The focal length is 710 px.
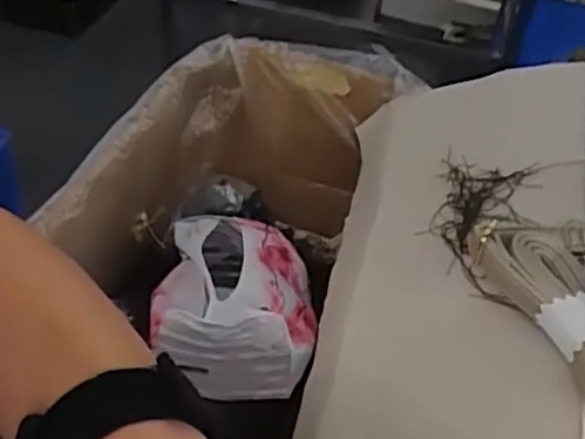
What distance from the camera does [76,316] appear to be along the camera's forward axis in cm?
25.9

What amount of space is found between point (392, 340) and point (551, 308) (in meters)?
0.086

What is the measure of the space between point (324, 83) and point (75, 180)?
0.846 feet

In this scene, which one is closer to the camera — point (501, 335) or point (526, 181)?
point (501, 335)

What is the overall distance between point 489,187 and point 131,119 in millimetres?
279

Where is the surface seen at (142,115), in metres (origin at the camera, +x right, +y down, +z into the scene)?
(-0.118, -0.081, 0.557)

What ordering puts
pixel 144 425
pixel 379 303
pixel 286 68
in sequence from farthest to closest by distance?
1. pixel 286 68
2. pixel 379 303
3. pixel 144 425

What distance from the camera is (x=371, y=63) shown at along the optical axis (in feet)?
1.978

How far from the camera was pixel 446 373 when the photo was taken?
0.348m

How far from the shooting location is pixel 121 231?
57.6 centimetres

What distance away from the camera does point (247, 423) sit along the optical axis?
0.473 meters

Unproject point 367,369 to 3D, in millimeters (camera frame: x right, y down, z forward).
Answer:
(40, 79, 379)

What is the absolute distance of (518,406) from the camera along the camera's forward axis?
0.322 meters

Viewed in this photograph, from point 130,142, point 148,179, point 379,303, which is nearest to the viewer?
point 379,303

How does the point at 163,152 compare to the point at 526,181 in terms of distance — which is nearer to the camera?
the point at 526,181

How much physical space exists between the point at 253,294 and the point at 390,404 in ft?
0.442

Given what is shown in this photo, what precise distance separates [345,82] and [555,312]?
1.122 ft

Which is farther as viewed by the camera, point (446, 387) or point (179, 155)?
point (179, 155)

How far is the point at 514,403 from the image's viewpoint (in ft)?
1.064

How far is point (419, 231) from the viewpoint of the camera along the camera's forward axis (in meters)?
0.453

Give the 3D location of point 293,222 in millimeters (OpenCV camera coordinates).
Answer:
(1, 3, 743)

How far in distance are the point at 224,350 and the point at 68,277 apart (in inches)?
7.44

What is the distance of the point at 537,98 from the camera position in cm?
60.5
